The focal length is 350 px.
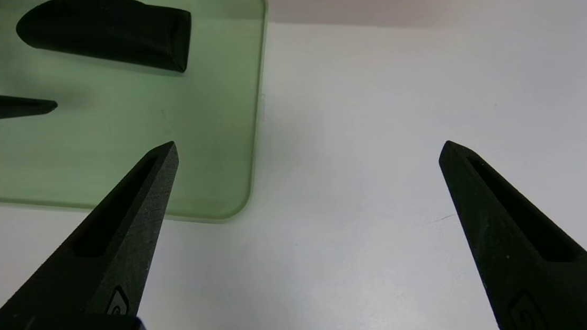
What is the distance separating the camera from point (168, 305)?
0.344m

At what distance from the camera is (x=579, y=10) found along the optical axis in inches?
15.48

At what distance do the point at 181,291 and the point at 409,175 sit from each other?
265 mm

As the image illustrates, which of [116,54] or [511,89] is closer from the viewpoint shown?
[116,54]

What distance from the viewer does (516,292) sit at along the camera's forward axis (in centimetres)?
8.1

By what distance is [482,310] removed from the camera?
344 mm

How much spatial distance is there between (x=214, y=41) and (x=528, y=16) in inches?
13.81

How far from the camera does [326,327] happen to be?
34.2cm

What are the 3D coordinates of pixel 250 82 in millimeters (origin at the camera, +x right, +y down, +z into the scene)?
(-48, -91, 377)

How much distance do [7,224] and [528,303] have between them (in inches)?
18.06

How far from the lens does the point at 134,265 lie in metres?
0.083

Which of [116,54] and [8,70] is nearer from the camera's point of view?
[116,54]

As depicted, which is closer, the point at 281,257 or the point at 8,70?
the point at 281,257

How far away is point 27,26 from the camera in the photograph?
1.137ft

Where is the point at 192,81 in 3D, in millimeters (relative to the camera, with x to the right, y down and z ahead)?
(-113, -92, 378)

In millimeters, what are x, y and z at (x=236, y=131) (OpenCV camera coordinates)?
(-62, -36, 369)

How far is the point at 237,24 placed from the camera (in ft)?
1.269

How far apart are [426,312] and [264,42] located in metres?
0.326

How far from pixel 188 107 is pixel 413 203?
26.0 centimetres

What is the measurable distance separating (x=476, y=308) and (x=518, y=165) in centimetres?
15.3

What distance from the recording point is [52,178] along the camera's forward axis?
36.2 cm
